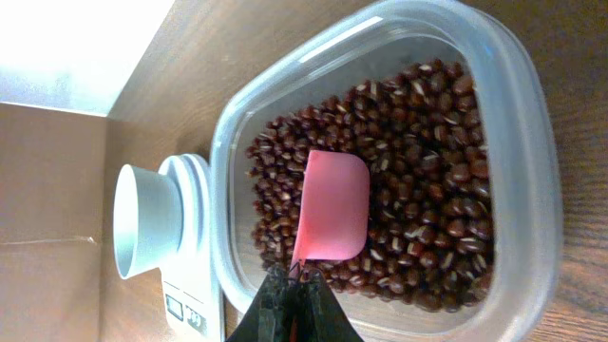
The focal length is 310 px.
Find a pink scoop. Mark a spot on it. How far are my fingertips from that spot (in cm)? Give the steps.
Where the fingertips would meet: at (300, 283), depth ≈ 9.5 cm
Pink scoop: at (332, 229), depth ≈ 12.1 cm
Forward = object depth − fingertip depth = 12.1 − 9.5 = 2.6 cm
Right of the fingertips ≈ 1.3 cm
Down from the fingertips ≈ -1.2 cm
Distance = √(forward² + right² + down²) = √(2.6² + 1.3² + (-1.2)²) = 3.1 cm
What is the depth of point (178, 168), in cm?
34.0
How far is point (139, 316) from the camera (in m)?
0.590
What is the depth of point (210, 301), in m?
0.308
